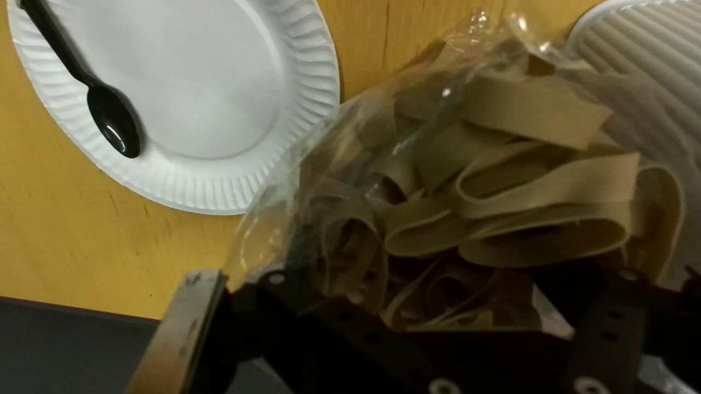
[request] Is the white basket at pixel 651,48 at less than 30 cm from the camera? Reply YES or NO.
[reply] YES
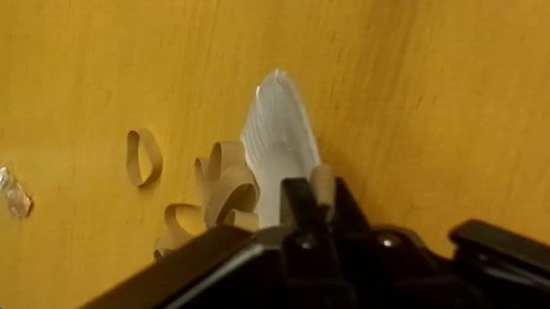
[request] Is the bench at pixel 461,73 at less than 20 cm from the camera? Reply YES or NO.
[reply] NO
